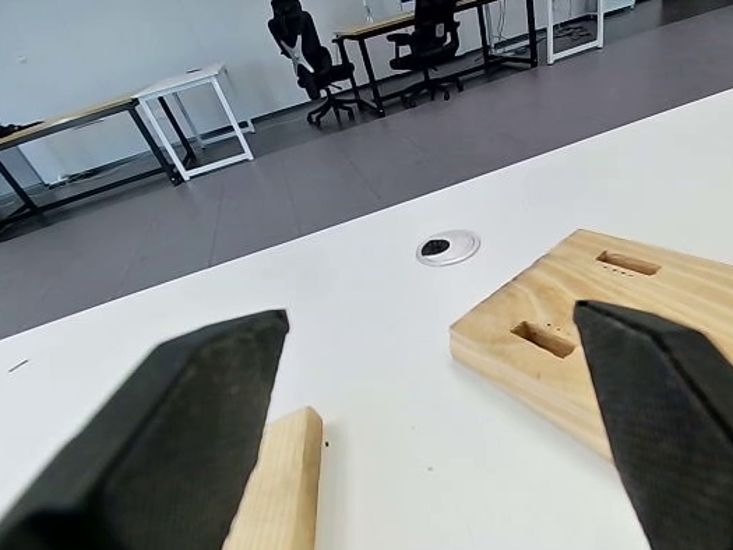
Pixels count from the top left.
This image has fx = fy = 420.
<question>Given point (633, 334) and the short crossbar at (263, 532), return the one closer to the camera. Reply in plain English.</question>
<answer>Between point (633, 334) and the short crossbar at (263, 532), the one more in the foreground is point (633, 334).</answer>
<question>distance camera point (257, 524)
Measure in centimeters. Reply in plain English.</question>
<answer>Along the camera's viewing axis, point (257, 524) is 19.0 centimeters out.</answer>
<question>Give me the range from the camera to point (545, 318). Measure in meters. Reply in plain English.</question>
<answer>Point (545, 318) has a depth from the camera of 0.235 meters.</answer>
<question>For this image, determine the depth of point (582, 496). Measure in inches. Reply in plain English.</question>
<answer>The depth of point (582, 496) is 6.9 inches.</answer>
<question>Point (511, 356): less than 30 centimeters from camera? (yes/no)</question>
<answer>yes</answer>
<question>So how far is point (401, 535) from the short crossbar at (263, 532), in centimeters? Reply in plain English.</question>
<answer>Measured in 3D, the distance from point (401, 535) to the short crossbar at (263, 532) is 6.2 centimeters.</answer>
